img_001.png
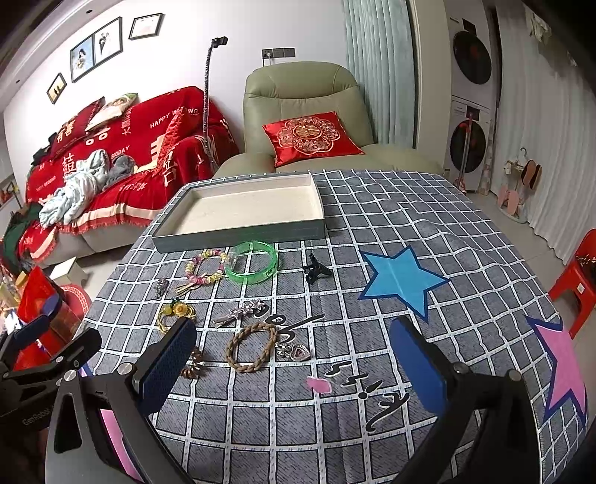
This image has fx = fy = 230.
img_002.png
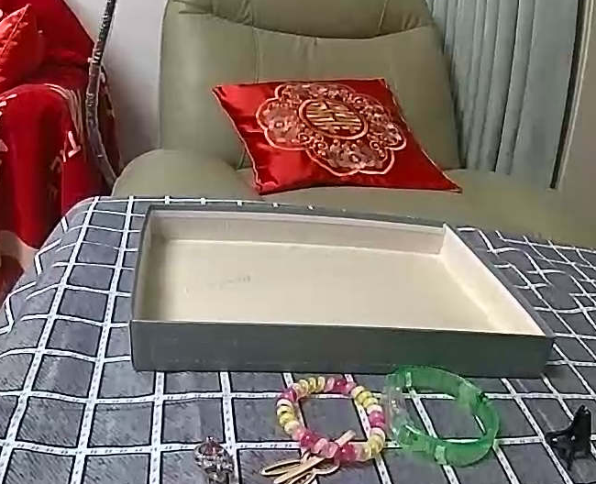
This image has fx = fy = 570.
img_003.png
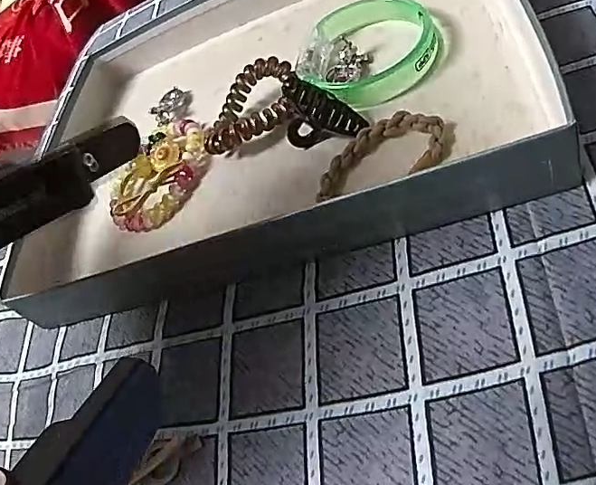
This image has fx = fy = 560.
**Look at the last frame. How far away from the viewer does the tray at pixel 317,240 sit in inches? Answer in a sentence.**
I'd estimate 8.5 in.

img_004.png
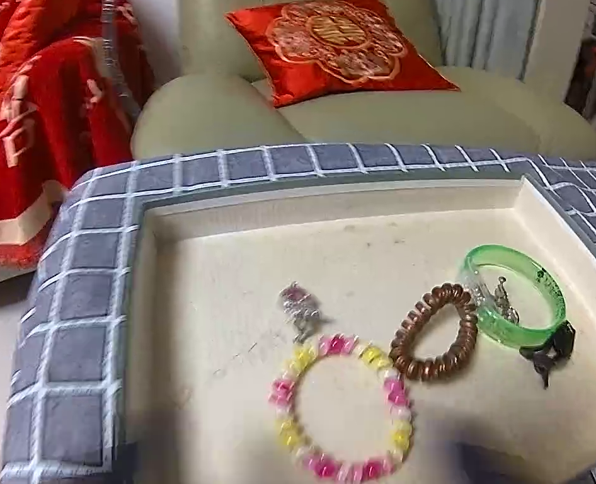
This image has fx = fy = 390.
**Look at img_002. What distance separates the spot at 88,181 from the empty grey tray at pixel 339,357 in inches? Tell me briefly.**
About 29.1 in.

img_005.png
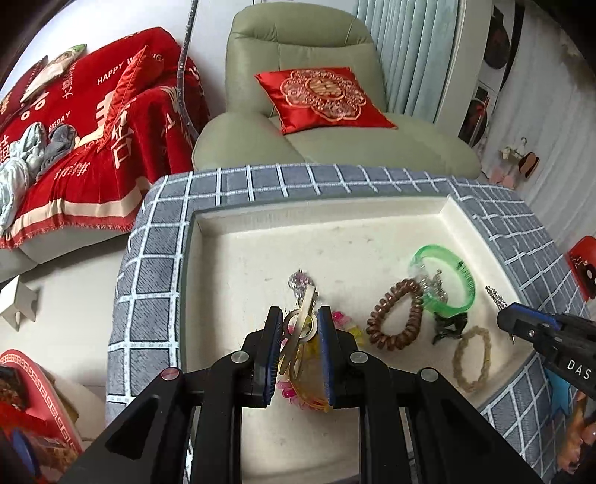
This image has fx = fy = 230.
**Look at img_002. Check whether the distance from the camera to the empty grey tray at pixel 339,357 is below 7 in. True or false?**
false

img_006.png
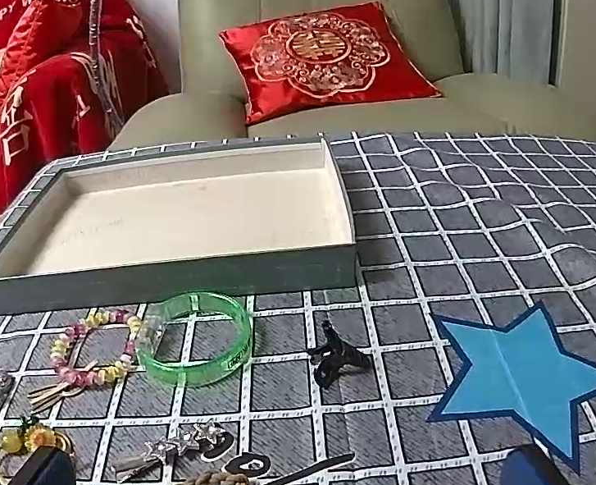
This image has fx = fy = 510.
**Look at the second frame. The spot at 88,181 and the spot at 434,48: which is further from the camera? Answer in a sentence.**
The spot at 434,48 is farther.

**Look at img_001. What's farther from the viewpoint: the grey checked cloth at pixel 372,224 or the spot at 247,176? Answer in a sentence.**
The spot at 247,176 is the farther one.

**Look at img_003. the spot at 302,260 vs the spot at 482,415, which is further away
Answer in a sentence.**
It's the spot at 302,260.

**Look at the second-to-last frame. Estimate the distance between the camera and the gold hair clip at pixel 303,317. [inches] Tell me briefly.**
Somewhere near 5.2 in.

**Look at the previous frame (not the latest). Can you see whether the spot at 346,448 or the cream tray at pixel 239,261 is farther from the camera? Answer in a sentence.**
That's the cream tray at pixel 239,261.

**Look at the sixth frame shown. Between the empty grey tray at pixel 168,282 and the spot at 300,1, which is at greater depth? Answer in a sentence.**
The spot at 300,1 is more distant.

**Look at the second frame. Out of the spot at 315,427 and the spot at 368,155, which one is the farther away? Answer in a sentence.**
I'd go with the spot at 368,155.

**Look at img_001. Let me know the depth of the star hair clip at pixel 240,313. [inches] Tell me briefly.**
Approximately 9.7 in.

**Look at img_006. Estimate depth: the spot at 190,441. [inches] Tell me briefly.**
Depth: 9.5 in.

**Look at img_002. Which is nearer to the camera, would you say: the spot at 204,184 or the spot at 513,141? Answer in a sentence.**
The nearer one is the spot at 204,184.

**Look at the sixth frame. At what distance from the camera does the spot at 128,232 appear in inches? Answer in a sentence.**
The camera is 17.1 in from the spot at 128,232.

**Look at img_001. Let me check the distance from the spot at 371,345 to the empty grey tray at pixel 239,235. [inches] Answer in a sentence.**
The distance is about 9.3 in.

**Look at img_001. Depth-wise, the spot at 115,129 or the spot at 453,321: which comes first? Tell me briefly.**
Closer: the spot at 453,321

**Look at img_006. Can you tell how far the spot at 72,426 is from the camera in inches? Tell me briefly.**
Close to 10.1 in.

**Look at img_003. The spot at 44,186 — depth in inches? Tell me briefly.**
About 6.6 in from the camera.

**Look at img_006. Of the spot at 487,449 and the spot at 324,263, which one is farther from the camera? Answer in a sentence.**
The spot at 324,263 is the farther one.

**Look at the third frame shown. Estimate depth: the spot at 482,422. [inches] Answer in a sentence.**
The camera is 6.5 in from the spot at 482,422.

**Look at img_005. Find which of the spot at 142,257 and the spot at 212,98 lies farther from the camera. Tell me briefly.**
The spot at 212,98, by depth.

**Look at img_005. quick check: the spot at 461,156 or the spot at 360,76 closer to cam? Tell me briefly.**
The spot at 461,156, it seems.

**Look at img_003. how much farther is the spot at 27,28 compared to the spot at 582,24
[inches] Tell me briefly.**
Something like 28.9 in.

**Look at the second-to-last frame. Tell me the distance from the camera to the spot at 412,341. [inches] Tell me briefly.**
Looks like 6.0 in.

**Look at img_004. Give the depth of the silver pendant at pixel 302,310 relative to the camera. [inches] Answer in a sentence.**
The camera is 7.8 in from the silver pendant at pixel 302,310.

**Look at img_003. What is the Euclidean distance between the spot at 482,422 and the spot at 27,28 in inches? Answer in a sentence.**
It's about 43.7 in.

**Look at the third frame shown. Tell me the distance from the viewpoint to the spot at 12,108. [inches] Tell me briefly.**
Somewhere near 39.1 in.

